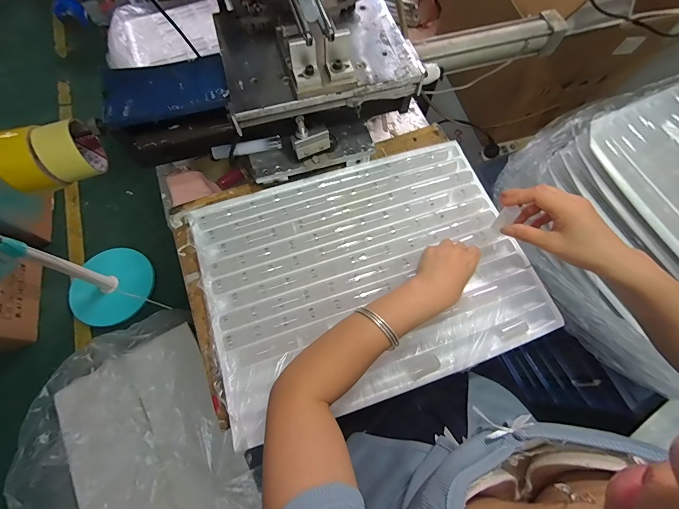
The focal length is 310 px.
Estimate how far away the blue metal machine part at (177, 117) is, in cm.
46.0
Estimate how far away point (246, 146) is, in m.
0.479
